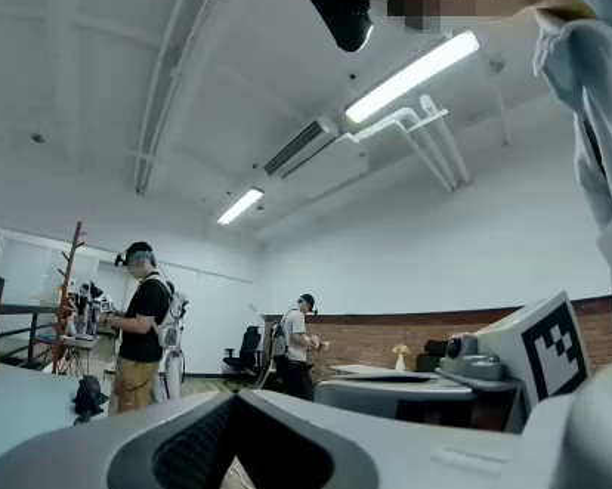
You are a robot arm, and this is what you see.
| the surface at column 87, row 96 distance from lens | 1.73 m |
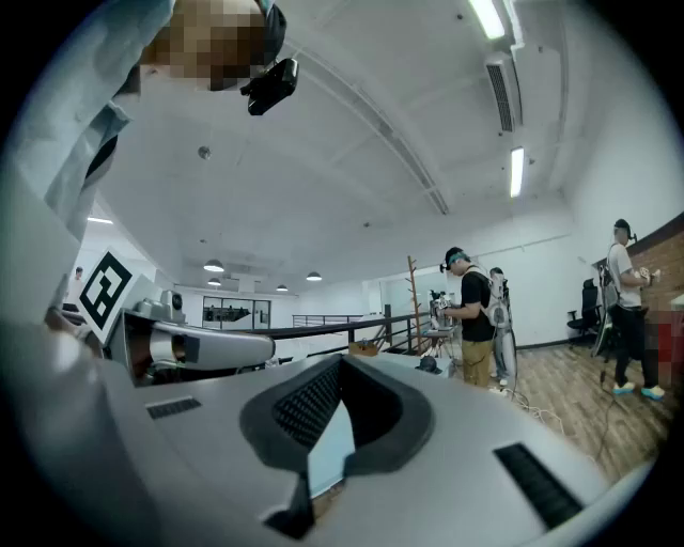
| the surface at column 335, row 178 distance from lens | 2.89 m |
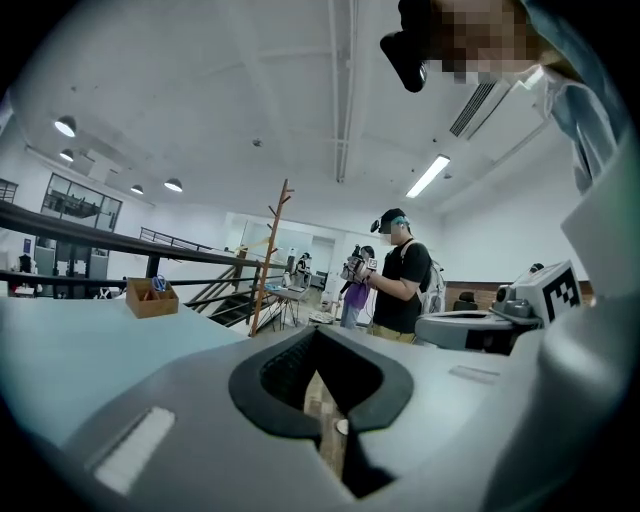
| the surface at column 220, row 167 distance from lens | 3.87 m |
